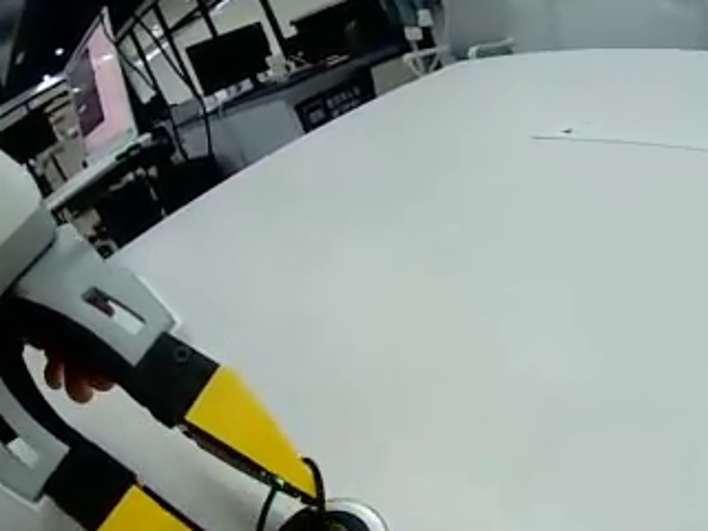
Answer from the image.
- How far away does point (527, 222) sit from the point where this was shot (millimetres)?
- It's 294 millimetres away.
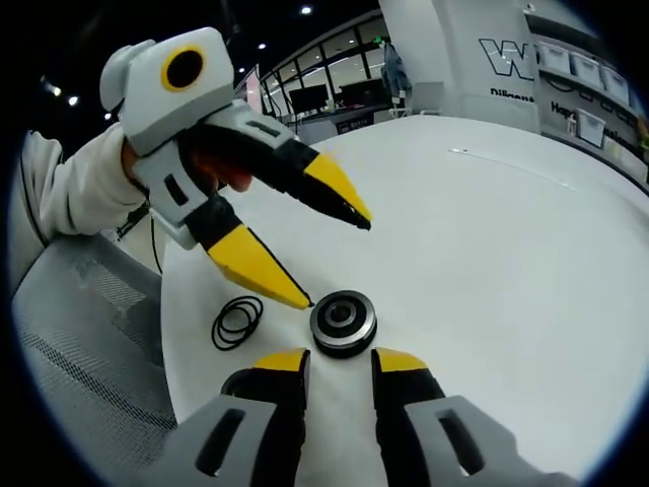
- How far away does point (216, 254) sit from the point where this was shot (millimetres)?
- It's 81 millimetres away.
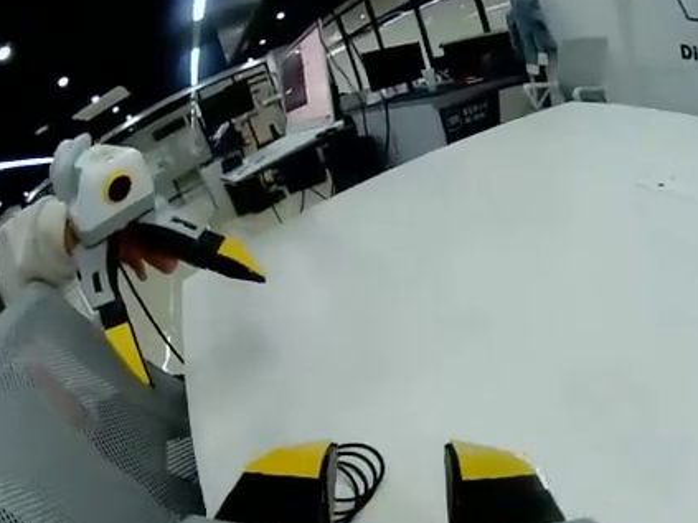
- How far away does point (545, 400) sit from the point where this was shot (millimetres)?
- It's 172 millimetres away.
